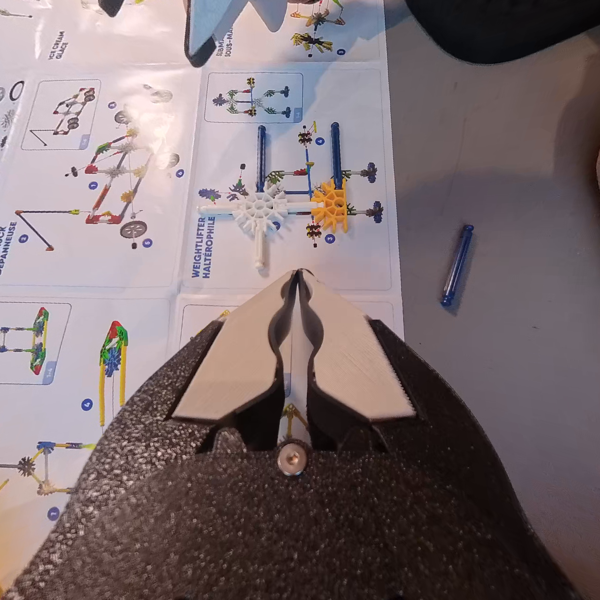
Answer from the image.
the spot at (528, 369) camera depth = 14.7 cm
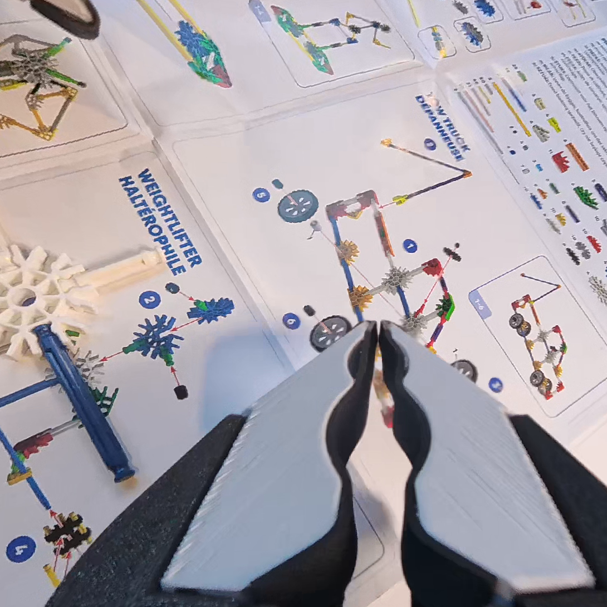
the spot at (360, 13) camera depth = 25.2 cm
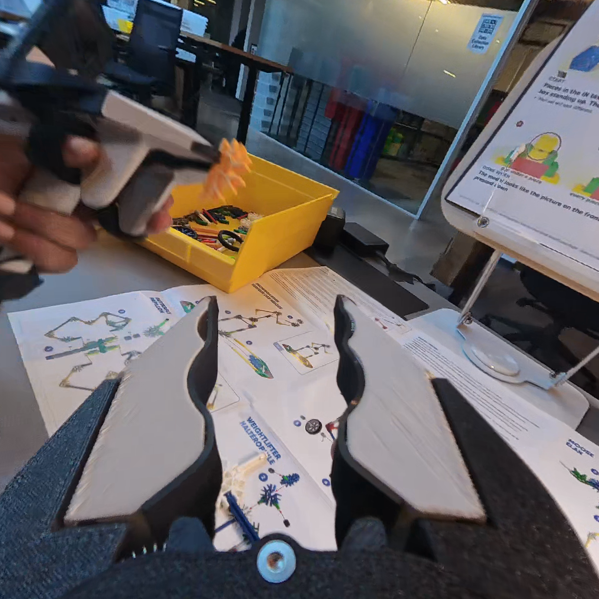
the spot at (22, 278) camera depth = 21.6 cm
